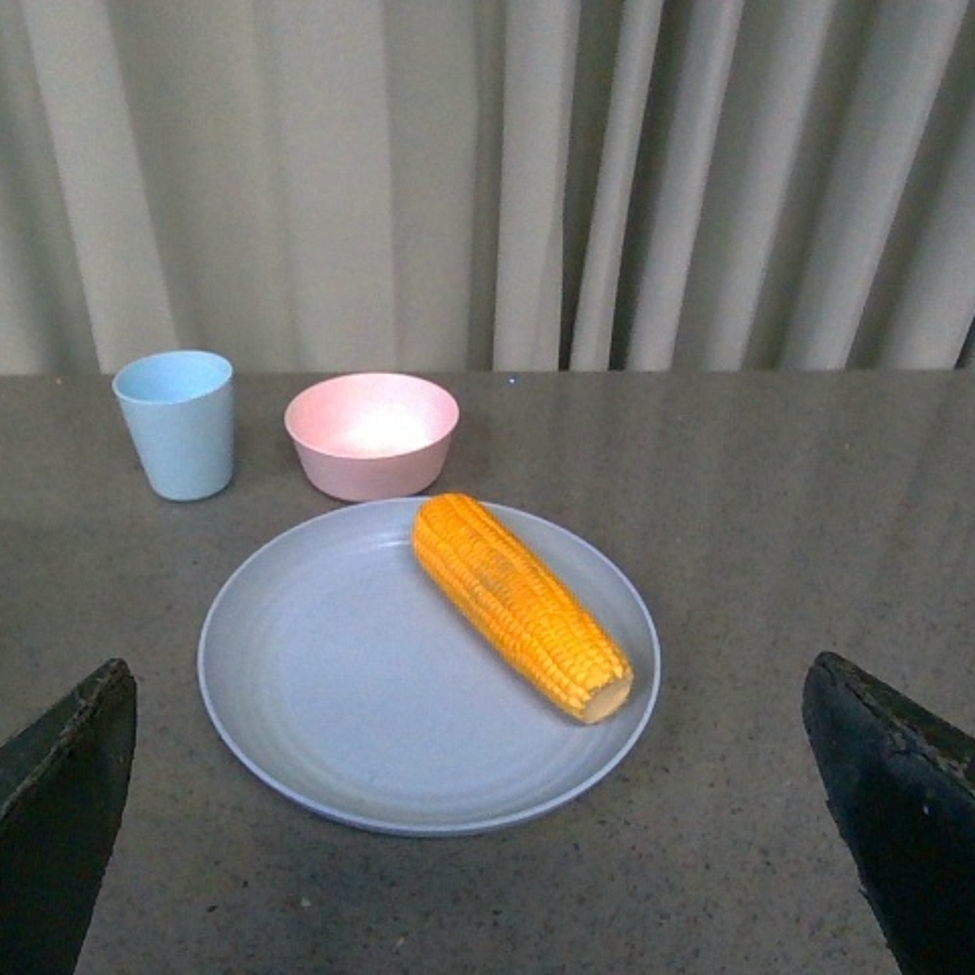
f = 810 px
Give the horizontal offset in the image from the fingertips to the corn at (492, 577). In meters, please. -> right 0.038m
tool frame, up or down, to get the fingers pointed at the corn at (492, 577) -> down
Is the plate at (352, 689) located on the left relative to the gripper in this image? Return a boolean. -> true
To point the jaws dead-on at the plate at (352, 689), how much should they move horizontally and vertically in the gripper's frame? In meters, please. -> left 0.033m, down 0.217m
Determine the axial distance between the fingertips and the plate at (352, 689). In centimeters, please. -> around 22.7cm
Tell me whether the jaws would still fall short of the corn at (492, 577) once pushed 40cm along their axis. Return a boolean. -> false
